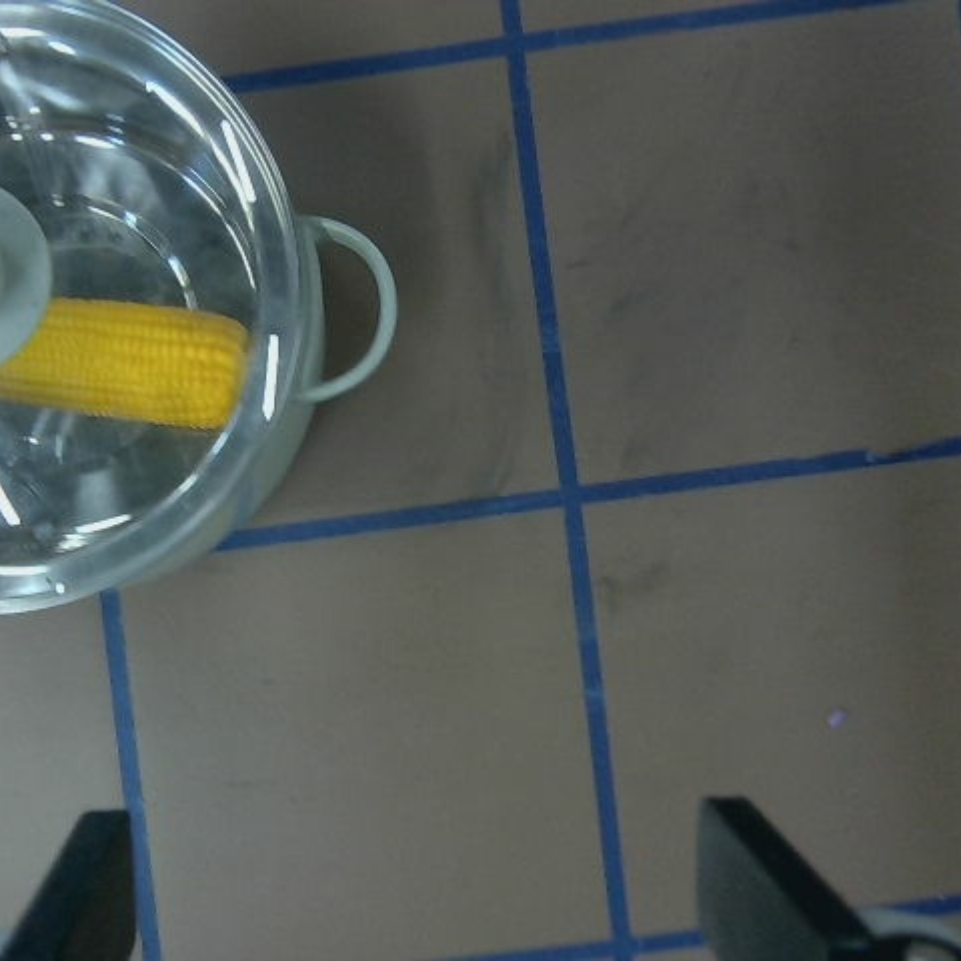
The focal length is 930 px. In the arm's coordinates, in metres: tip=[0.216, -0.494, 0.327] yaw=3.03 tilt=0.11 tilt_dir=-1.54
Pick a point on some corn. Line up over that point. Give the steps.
Corn: at (101, 359)
Going straight down, the gripper lands at: (374, 600)
Offset right in the picture ≈ -0.114 m
Offset up in the picture ≈ 0.113 m
Picture right, in the arm's axes = (cos(yaw), sin(yaw)) = (cos(3.03), sin(3.03)) = (-0.994, 0.111)
Picture up, in the arm's axes = (-sin(yaw), cos(yaw)) = (-0.111, -0.994)
Move = offset right × picture right + offset up × picture up = -0.114 × (-0.994, 0.111) + 0.113 × (-0.111, -0.994) = (0.101, -0.125) m
Target = tip + move = (0.216, -0.494) + (0.101, -0.125) = (0.317, -0.619) m
Distance to move = √(0.101² + (-0.125)²) = 0.161 m
Lined up before the move (within 0.02 m)? 0.161 ≥ 0.02, so no
